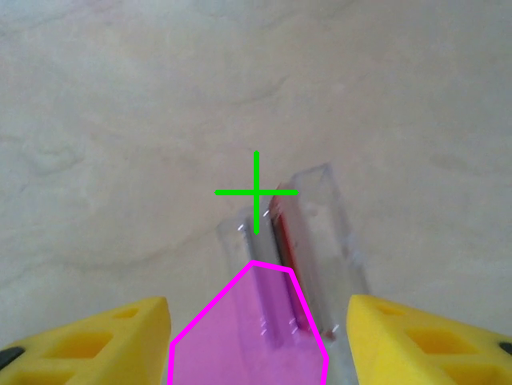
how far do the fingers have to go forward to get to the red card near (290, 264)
About 14.2 cm.
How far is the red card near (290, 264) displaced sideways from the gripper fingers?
2.9 cm right.
